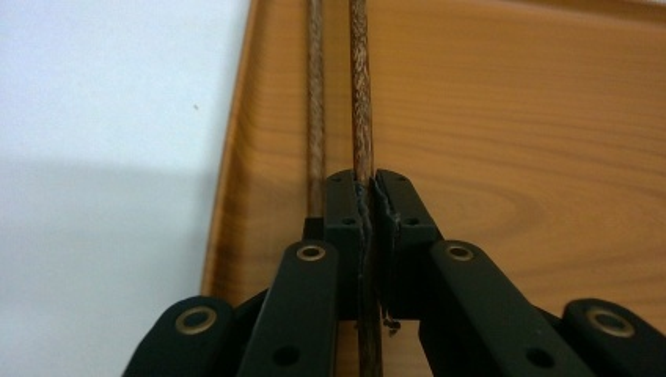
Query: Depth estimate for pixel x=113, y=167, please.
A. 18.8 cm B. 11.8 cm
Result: B
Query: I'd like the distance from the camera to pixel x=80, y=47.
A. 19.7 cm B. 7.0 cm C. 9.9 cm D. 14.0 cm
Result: D
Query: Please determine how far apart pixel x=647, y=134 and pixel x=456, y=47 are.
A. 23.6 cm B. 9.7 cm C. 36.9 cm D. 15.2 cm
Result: B
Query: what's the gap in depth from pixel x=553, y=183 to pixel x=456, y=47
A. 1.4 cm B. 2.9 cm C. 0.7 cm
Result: B
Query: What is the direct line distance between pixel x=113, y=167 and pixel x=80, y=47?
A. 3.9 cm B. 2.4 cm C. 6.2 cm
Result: C
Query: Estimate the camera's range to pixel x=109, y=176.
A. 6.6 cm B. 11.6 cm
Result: B
